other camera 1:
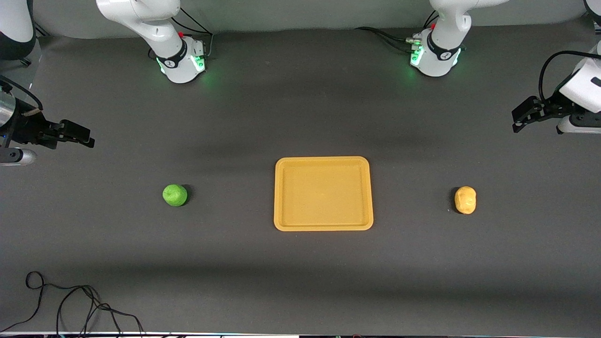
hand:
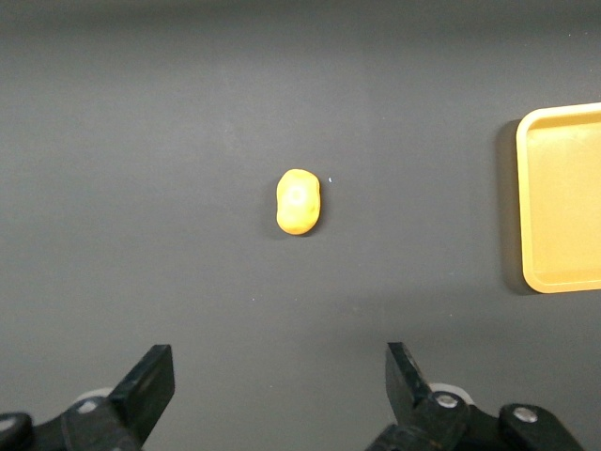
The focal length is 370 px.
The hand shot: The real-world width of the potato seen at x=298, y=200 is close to 6cm.
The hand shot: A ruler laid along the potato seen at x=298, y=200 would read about 9cm.
